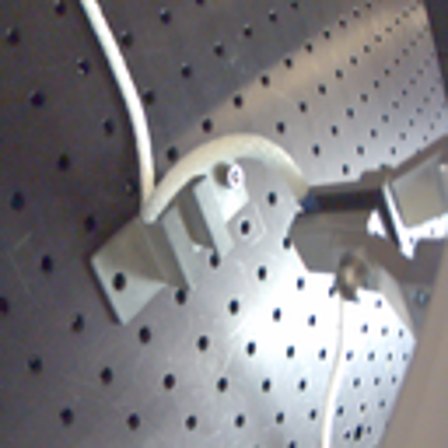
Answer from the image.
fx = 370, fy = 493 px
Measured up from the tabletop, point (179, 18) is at 0 cm.
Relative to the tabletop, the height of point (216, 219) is 3 cm.
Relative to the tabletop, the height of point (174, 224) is 3 cm.
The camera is 16 cm above the tabletop.
